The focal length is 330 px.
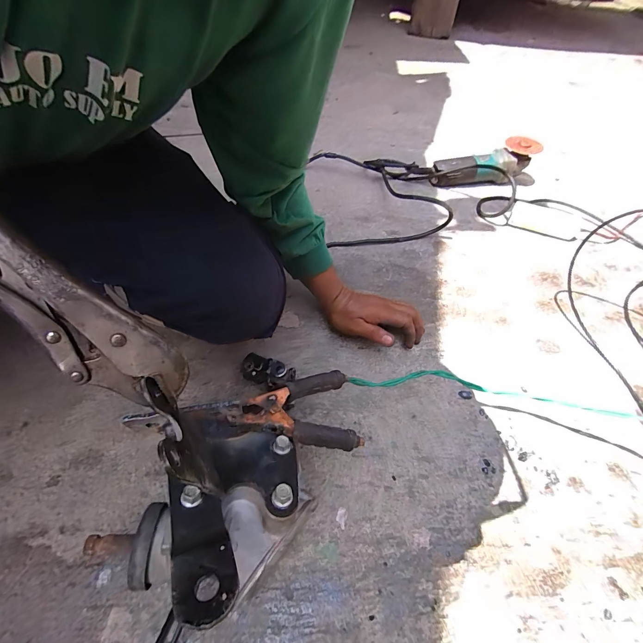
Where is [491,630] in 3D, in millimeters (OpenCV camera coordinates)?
(171, 310, 332)

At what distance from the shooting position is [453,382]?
0.50 m

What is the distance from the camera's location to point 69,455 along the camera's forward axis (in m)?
0.40

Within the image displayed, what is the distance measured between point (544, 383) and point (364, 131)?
0.90 m

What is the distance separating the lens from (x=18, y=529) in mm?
356

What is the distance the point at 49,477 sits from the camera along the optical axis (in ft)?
1.27

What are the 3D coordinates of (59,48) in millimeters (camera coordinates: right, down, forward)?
(-151, -158, 191)

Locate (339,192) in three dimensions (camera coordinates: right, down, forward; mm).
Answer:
(44, -317, 812)

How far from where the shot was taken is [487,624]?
33.4cm

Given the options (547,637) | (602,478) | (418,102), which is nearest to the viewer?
(547,637)

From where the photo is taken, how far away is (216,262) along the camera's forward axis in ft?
1.18

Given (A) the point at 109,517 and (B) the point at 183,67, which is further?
(A) the point at 109,517

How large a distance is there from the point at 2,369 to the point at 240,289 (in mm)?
389

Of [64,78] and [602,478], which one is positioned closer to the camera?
[64,78]

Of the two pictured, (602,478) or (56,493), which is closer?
(56,493)

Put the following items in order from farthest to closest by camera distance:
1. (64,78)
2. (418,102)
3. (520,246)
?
(418,102) > (520,246) > (64,78)

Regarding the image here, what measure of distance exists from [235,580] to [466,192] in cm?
92.5

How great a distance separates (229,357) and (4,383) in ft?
0.99

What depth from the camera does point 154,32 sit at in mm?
195

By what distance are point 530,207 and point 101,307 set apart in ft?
3.16

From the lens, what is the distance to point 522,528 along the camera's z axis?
0.39 meters

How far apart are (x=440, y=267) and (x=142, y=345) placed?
0.57 metres

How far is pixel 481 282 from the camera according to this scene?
24.95 inches
